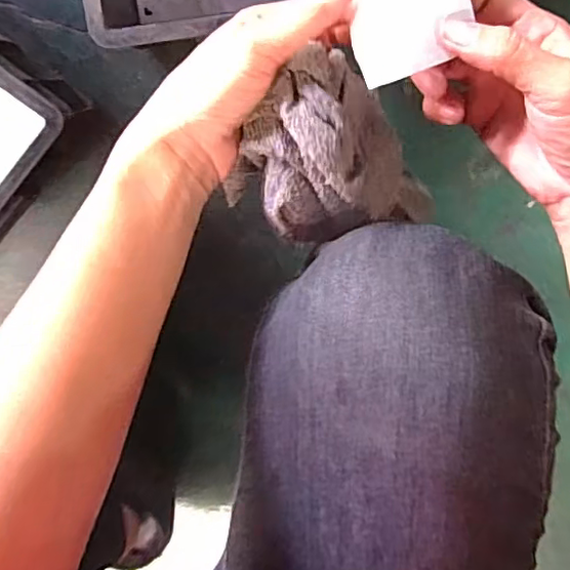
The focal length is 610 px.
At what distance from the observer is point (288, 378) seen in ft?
0.908

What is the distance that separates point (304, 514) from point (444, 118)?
0.620ft

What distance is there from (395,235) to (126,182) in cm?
12.1

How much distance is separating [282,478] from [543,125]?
194 mm

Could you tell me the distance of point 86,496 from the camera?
0.277 m

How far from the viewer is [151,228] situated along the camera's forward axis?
26.7 cm

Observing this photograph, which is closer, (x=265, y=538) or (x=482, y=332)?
(x=482, y=332)

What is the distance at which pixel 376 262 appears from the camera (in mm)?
257

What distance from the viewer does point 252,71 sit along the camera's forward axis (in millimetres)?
245

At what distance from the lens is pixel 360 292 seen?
0.825 ft

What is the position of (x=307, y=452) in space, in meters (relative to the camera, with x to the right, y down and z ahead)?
(0.010, 0.065, 0.279)

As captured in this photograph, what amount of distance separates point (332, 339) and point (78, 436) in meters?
0.106

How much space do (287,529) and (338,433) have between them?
73 mm

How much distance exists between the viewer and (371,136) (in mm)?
290

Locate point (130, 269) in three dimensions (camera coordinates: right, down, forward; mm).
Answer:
(-65, -10, 264)

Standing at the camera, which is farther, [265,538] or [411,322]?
[265,538]

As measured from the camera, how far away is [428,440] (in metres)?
0.250

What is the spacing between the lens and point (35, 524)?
0.258 metres

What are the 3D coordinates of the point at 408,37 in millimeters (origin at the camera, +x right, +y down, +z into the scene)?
(54, -108, 245)

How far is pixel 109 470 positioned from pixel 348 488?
0.338 ft
